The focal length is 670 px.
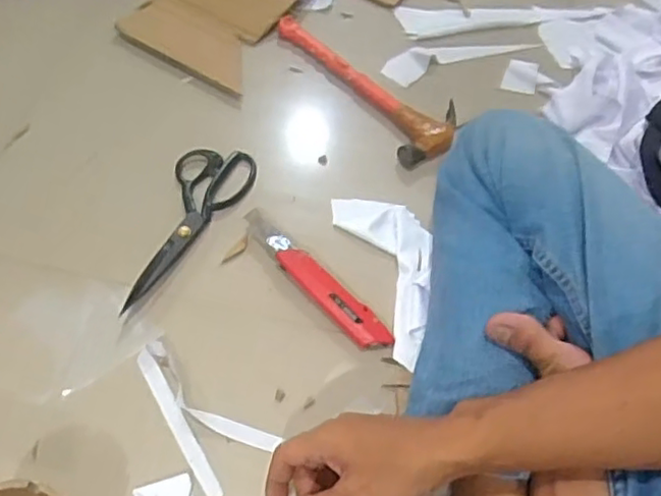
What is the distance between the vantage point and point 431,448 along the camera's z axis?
0.435m

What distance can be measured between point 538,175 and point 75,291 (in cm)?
41.9

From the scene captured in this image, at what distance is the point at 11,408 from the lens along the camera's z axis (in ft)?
1.758

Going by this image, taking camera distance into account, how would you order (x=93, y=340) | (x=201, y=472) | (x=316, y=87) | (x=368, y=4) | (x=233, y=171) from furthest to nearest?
(x=368, y=4) > (x=316, y=87) > (x=233, y=171) > (x=93, y=340) > (x=201, y=472)

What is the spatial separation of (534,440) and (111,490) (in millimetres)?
319

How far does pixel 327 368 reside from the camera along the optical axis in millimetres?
587

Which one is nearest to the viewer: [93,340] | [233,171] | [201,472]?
[201,472]

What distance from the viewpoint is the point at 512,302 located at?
53.6 centimetres

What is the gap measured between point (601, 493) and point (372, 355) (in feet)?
0.740

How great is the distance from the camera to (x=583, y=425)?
1.350 ft

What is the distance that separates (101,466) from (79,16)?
57.9 centimetres

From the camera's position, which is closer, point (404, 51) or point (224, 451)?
point (224, 451)

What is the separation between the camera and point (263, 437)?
1.784 ft

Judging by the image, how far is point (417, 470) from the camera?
433 millimetres

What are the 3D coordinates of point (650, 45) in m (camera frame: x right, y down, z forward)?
(0.416, -0.263, 0.890)

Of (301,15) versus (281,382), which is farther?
(301,15)

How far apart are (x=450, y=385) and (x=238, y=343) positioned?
0.196m

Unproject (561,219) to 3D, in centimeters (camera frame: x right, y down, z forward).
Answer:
(18.2, -2.2, 53.2)

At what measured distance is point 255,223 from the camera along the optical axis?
652mm

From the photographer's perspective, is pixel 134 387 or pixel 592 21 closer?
pixel 134 387

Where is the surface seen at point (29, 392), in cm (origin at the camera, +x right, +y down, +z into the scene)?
(-25.0, 12.0, 54.4)

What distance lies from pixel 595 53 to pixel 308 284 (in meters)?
0.520

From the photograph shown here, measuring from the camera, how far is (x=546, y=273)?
532 mm
